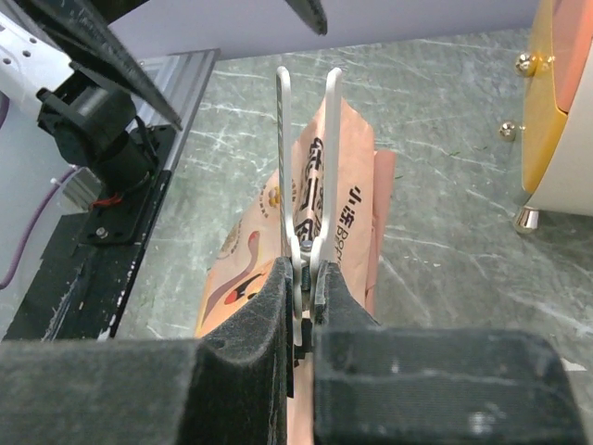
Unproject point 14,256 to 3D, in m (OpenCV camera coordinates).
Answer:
(-0.337, 0.040, 0.507)

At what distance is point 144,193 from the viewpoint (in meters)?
0.52

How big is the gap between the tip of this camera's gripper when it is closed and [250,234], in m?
0.19

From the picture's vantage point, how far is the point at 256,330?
0.275ft

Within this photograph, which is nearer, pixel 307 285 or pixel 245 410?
pixel 245 410

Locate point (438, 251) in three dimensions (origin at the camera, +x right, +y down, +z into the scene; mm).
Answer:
(144, 30, 396)

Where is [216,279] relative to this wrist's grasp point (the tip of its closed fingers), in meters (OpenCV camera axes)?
(-0.073, 0.029, 0.193)

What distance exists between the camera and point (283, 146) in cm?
14.2

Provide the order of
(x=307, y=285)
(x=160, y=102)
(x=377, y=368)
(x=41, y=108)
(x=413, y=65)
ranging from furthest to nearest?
(x=413, y=65)
(x=41, y=108)
(x=160, y=102)
(x=307, y=285)
(x=377, y=368)

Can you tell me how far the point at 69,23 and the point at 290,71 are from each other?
0.49m

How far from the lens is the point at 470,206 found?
0.42m

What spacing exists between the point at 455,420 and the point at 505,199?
0.44 metres

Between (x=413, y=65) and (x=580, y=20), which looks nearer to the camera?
(x=580, y=20)

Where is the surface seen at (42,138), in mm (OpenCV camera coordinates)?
(-390, -129, 647)

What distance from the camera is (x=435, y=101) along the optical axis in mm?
524

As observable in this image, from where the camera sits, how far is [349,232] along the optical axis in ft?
0.99

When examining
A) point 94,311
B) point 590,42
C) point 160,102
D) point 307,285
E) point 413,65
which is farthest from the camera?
point 413,65

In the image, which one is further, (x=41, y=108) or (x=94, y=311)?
(x=94, y=311)

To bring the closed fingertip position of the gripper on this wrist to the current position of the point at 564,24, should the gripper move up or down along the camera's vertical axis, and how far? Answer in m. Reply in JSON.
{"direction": "up", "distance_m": 0.152}

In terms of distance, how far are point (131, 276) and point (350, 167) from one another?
0.29m

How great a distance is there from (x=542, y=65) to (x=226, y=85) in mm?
465

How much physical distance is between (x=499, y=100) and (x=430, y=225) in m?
0.22

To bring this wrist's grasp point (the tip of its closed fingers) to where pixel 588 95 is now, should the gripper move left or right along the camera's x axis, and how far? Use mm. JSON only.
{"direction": "right", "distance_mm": 170}

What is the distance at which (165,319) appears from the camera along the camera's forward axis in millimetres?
420

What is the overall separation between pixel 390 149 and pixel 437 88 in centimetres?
13.1

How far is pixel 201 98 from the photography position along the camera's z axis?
0.64 metres

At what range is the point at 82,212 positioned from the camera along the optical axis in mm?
532
